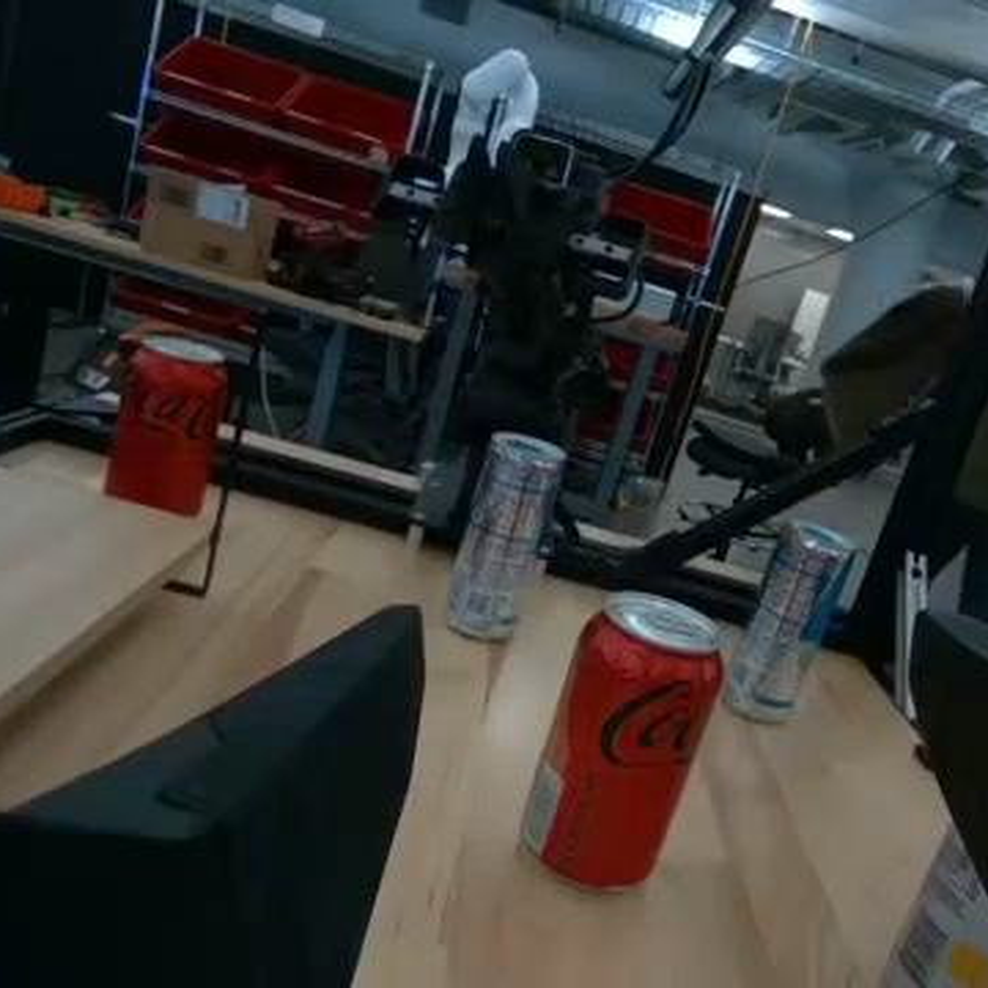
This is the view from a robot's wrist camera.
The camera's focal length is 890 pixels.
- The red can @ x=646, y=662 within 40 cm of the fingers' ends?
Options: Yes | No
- Yes
